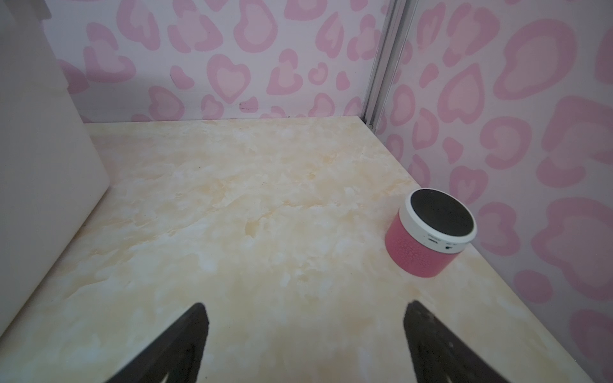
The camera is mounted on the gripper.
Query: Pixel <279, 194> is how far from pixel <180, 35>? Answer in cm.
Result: roughly 28.7 centimetres
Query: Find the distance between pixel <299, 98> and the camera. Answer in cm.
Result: roughly 43.9 centimetres
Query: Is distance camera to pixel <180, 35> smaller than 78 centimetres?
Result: yes
